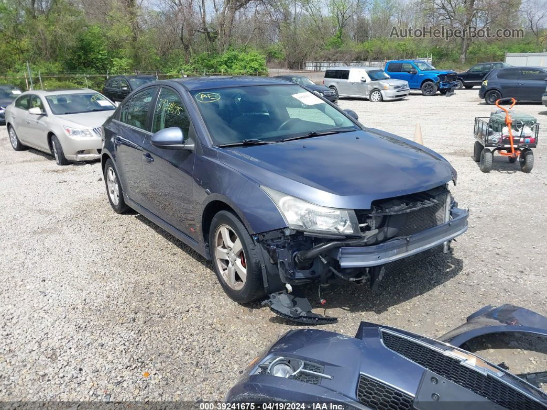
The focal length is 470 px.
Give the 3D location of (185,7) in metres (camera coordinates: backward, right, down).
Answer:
(-39.23, -7.25, -16.36)

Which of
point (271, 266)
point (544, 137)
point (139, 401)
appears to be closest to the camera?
point (139, 401)

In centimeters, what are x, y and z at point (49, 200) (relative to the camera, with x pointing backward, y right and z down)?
(-745, -351, -7)

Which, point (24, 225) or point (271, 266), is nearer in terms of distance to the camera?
point (271, 266)

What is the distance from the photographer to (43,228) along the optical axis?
20.3ft

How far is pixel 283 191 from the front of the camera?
3.36 m

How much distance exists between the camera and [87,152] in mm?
9957

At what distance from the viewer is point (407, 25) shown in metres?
69.1

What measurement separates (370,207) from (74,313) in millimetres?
2591

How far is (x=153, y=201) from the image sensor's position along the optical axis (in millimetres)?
5098

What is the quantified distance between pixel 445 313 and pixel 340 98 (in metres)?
23.3

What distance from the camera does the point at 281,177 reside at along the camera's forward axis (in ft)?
11.3

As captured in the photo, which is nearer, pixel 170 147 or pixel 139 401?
pixel 139 401

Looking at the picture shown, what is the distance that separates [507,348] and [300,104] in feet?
9.99

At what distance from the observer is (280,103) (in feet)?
15.6

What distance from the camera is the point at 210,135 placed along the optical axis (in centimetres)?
417

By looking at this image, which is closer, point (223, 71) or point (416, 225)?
point (416, 225)

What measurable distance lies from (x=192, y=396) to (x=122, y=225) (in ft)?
11.8

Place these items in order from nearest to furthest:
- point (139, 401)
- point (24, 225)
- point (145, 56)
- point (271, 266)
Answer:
point (139, 401) < point (271, 266) < point (24, 225) < point (145, 56)

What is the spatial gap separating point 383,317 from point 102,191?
225 inches

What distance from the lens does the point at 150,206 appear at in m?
5.23

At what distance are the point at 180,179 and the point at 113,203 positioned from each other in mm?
2483

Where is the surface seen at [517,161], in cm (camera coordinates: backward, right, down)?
(-901, 464, -83)
